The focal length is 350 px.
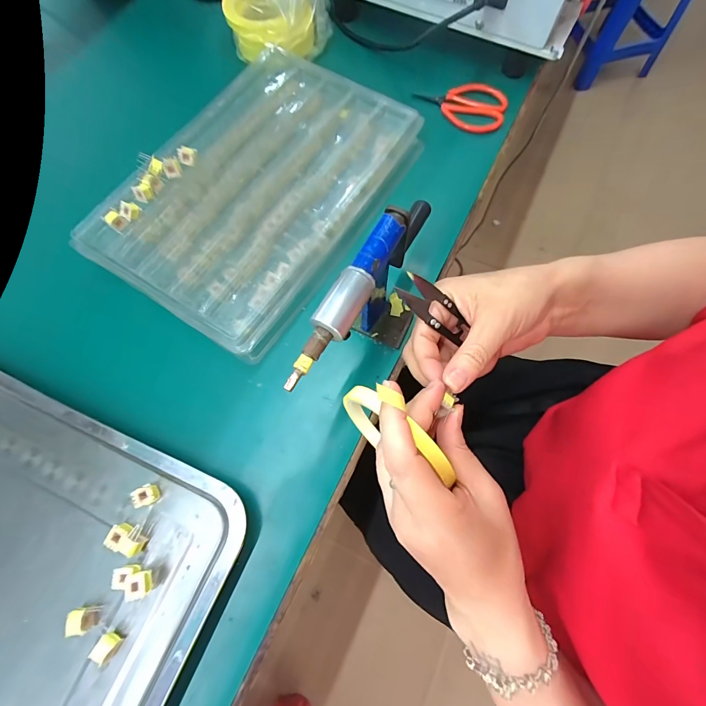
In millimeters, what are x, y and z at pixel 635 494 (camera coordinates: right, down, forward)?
(155, 78, 192)

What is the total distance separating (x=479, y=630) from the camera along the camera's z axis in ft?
0.664

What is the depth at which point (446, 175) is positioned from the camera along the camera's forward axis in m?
0.462

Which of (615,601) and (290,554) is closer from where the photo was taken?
(615,601)

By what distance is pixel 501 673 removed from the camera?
0.202 metres

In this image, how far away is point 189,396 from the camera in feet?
1.133

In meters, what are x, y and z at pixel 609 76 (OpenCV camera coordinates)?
(0.987, -1.065, 1.348)

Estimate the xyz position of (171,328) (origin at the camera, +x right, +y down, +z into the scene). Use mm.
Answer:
(-183, -25, 354)

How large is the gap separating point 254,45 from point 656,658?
2.143 ft

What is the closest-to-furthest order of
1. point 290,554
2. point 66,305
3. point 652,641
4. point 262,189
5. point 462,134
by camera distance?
point 652,641
point 290,554
point 66,305
point 262,189
point 462,134

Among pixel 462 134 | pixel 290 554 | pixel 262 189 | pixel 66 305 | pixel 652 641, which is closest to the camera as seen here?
pixel 652 641

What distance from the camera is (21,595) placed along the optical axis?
274mm

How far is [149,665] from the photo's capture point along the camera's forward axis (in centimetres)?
25.5

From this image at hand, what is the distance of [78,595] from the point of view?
0.893 feet

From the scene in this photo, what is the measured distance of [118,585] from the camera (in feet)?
0.863

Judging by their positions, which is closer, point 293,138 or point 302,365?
point 302,365

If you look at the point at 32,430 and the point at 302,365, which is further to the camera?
the point at 32,430

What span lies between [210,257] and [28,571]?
30.5 centimetres

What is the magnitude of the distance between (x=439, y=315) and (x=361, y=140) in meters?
0.262

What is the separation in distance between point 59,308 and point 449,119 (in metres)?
0.472

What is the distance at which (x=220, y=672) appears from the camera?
26.0 cm

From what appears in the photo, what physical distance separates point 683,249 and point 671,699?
1.002 ft

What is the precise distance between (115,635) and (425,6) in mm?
699
